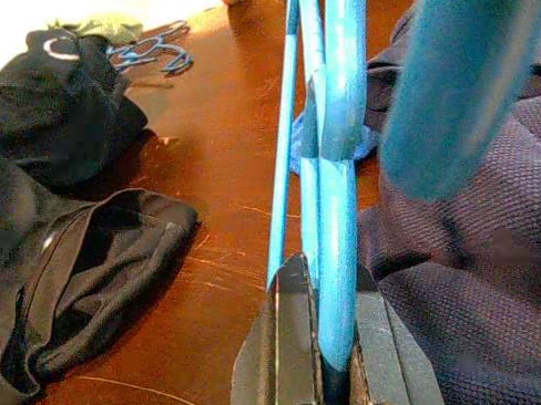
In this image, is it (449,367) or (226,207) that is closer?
(449,367)

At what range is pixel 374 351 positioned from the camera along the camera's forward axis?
0.234ft

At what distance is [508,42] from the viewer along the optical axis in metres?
0.07

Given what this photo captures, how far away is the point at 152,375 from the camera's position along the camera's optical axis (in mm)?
222

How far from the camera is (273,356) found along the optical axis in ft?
0.24

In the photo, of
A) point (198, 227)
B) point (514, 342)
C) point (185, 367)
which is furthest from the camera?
point (198, 227)

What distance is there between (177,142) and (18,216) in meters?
0.14

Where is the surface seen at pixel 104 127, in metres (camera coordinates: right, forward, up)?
(-0.156, 0.428, 0.071)

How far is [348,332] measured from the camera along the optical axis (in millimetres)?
73

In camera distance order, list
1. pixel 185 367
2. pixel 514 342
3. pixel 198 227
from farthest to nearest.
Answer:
pixel 198 227
pixel 185 367
pixel 514 342

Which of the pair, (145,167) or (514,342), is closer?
(514,342)

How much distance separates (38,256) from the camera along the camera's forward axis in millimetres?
304

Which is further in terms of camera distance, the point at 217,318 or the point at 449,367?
the point at 217,318

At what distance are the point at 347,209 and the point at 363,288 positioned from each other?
18 mm

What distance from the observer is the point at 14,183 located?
34.5 centimetres

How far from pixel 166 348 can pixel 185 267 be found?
0.06 meters

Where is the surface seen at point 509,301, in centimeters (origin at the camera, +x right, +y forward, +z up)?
(7.0, 13.0, -2.9)

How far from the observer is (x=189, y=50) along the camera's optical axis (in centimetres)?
63.6

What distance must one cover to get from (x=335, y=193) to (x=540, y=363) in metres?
0.08

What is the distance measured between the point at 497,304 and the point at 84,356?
8.21 inches

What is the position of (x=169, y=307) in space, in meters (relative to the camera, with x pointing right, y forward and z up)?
(-0.057, 0.254, -0.059)

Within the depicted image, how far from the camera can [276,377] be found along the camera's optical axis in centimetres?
6.8

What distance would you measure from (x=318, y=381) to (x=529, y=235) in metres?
0.09
